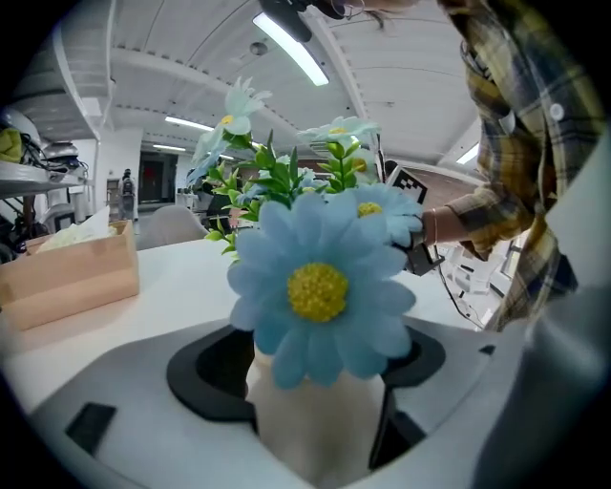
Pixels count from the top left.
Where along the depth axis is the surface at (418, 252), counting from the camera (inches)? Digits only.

7.6

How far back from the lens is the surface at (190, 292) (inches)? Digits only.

6.2

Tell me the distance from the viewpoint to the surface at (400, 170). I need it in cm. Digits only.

19.0

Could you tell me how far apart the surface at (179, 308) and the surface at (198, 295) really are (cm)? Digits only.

3.2

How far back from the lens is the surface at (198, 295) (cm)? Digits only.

15.8

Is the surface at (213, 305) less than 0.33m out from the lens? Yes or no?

Yes

